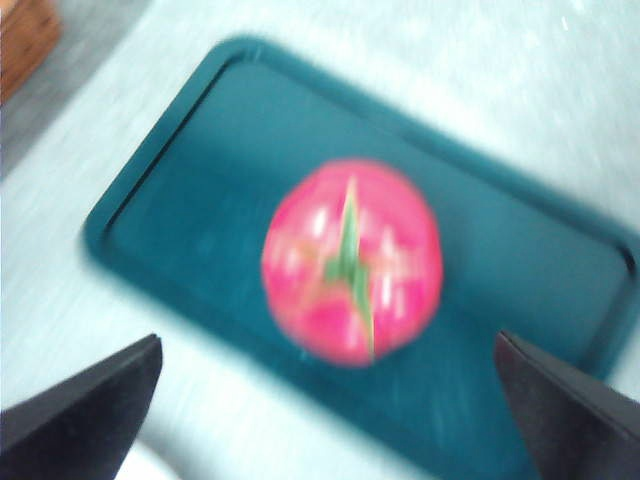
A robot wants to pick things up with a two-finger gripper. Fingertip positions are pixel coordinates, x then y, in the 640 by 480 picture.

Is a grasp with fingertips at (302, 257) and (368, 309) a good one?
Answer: No

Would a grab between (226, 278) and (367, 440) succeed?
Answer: No

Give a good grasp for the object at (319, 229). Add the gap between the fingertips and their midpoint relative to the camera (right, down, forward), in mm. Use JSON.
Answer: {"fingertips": [[246, 264], [456, 268]], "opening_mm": 90, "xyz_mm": [10, 12, 193]}

